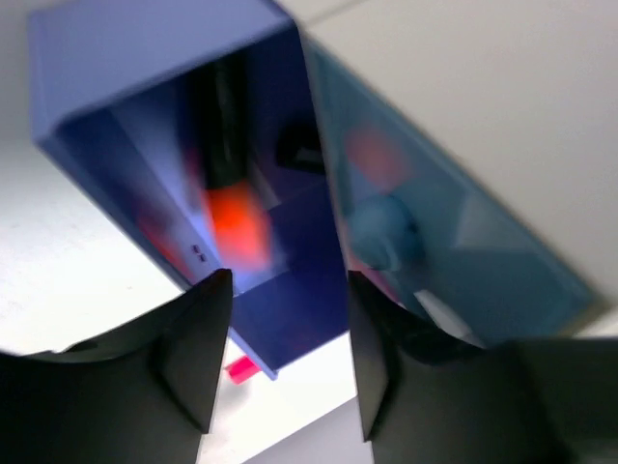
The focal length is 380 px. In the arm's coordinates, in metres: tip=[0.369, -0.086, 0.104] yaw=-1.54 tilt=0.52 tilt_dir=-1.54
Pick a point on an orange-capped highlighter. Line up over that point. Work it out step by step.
Orange-capped highlighter: at (229, 184)
Spot straight below the gripper: (221, 172)
Gap right in the image ≈ 0.003 m
Gap up in the image ≈ -0.010 m
Image right, in the arm's axes = (cos(yaw), sin(yaw)) = (cos(-1.54), sin(-1.54)) = (0.031, -1.000)
Image up, in the arm's axes = (-sin(yaw), cos(yaw)) = (1.000, 0.031)
Move = gap right × image right + gap up × image up = 0.003 × (0.031, -1.000) + (-0.010) × (1.000, 0.031) = (-0.010, -0.003) m
Target = tip + move = (0.369, -0.086) + (-0.010, -0.003) = (0.359, -0.089) m
Length of the move = √((-0.010)² + (-0.003)²) = 0.010 m
Lined up already (within 0.02 m)? 0.010 < 0.02, so yes
